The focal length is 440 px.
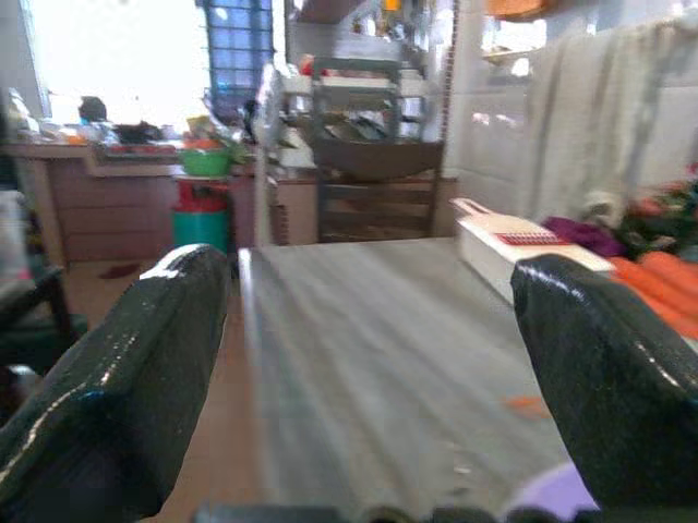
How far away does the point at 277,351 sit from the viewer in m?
0.375

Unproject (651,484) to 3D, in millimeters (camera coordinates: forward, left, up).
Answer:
(61, -42, -32)

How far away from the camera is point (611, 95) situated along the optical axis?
2.685ft

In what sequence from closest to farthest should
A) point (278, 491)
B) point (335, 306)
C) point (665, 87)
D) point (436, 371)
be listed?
point (278, 491) < point (436, 371) < point (335, 306) < point (665, 87)

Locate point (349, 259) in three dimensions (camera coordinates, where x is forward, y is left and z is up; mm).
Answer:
(615, -1, -5)

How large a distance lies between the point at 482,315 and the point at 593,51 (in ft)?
2.258

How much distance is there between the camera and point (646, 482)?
62mm

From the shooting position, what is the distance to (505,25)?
1204 millimetres

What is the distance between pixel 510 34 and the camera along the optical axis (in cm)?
119.2

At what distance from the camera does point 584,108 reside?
0.869m

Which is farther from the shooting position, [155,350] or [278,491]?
[278,491]

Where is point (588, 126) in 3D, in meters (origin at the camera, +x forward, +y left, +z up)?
(0.863, -0.470, 0.253)

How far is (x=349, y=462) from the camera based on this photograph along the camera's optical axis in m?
0.261

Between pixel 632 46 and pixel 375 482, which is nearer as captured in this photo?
pixel 375 482

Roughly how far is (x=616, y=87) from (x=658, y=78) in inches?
2.44

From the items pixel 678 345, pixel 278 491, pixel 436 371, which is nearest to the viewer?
pixel 678 345

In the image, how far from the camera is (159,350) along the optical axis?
2.57 inches

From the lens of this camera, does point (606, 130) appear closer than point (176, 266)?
No

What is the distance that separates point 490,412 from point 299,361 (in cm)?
15.1

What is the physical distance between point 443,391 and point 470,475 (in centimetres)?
8.0

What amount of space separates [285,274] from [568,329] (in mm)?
489

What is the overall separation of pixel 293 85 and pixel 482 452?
1.203m

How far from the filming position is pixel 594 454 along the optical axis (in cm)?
7.1
